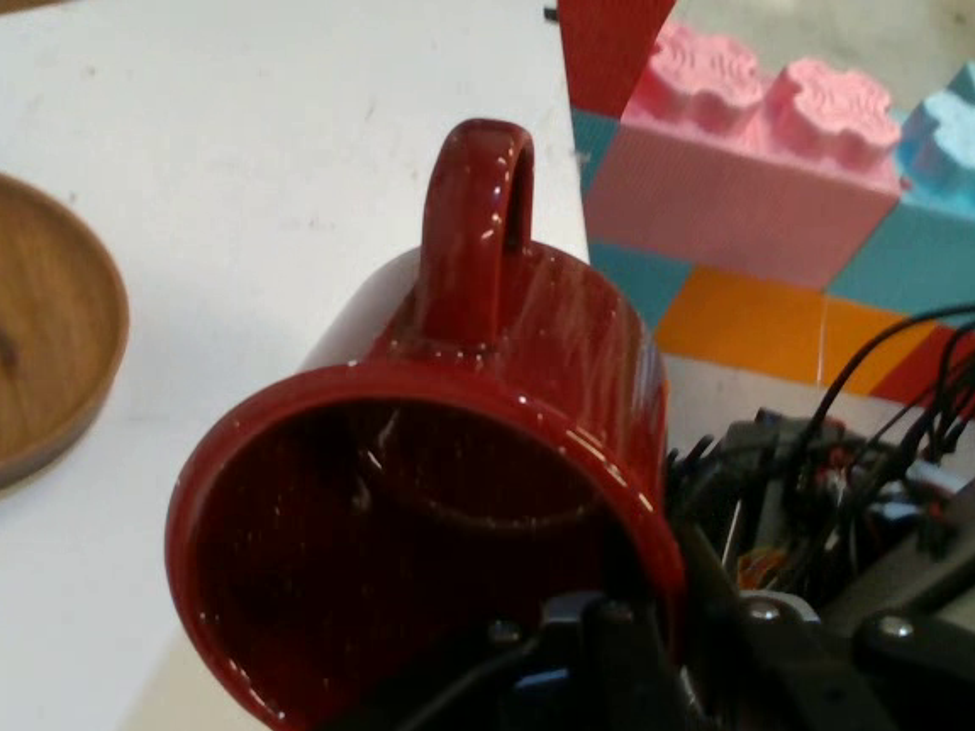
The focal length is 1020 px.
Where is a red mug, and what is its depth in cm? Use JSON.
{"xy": [455, 467], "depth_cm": 23.4}
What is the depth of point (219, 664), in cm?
18.2
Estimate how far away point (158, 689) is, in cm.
32.0
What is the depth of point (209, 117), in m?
0.477
